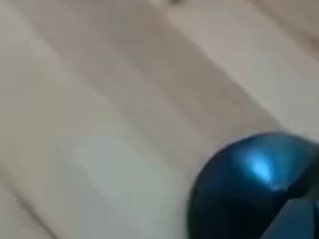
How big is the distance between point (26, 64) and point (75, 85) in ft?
0.072

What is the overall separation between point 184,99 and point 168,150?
0.073 ft

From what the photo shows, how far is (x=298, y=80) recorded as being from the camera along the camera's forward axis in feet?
0.718

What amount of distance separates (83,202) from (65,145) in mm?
24

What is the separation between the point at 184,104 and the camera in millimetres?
220

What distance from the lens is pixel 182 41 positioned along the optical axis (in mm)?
229

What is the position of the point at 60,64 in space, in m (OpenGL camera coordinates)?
(-0.038, 0.022, -0.230)

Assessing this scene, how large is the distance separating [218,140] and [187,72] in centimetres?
3.2

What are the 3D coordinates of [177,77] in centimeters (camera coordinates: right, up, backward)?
(0.9, 1.8, -22.4)

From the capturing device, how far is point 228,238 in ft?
0.631

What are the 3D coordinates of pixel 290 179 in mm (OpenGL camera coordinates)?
(50, -23, -195)

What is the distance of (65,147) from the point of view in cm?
21.8

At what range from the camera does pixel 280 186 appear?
0.636 ft

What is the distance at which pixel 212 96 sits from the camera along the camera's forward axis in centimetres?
22.0

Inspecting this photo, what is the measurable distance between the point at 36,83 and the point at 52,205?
51mm

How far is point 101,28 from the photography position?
234mm

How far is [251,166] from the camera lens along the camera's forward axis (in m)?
0.198
